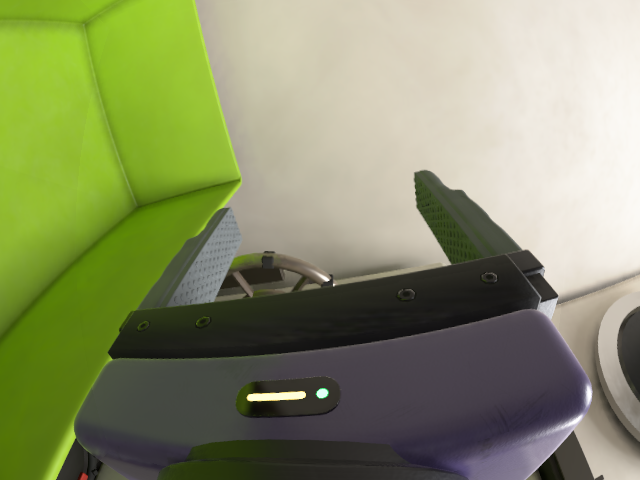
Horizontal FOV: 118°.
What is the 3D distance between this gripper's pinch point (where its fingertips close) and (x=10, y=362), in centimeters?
47.4

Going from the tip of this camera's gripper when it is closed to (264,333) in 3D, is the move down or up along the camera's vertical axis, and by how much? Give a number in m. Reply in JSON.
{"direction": "down", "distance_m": 0.041}

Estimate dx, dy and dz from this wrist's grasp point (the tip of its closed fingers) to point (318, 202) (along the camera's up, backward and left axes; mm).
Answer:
(82, -659, 6)

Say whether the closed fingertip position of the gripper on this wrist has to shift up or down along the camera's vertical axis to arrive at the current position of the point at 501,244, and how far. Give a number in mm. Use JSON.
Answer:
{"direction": "down", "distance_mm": 21}

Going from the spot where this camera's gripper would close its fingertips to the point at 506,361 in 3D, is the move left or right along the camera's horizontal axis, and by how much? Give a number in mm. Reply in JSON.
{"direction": "right", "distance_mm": 30}

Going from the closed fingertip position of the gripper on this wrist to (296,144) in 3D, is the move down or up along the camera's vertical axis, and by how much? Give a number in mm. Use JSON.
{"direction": "up", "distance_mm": 224}

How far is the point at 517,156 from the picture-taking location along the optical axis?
75.0cm

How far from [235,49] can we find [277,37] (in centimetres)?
10.9

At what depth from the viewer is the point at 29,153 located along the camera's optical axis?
0.416 m

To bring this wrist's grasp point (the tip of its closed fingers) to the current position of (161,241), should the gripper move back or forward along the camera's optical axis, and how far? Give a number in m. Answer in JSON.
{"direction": "forward", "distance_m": 0.313}

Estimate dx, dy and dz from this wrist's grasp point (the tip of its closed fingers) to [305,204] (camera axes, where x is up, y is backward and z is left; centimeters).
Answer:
(7.7, -66.3, 4.2)

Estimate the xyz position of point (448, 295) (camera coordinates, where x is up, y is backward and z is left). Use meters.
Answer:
(-0.012, -0.064, -0.028)

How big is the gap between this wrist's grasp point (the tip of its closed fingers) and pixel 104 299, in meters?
0.363

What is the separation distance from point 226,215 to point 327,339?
13.2 cm

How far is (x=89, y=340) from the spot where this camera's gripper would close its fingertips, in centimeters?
31.7

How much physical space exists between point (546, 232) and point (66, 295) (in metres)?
1.282

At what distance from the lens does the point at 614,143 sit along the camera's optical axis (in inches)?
27.02

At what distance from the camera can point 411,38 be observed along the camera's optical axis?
24.65 inches

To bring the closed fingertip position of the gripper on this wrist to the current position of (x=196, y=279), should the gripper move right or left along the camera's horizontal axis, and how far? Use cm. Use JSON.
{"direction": "left", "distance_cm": 5.7}

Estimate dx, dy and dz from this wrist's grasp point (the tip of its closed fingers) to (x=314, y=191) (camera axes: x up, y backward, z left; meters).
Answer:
(0.110, -0.644, 0.017)
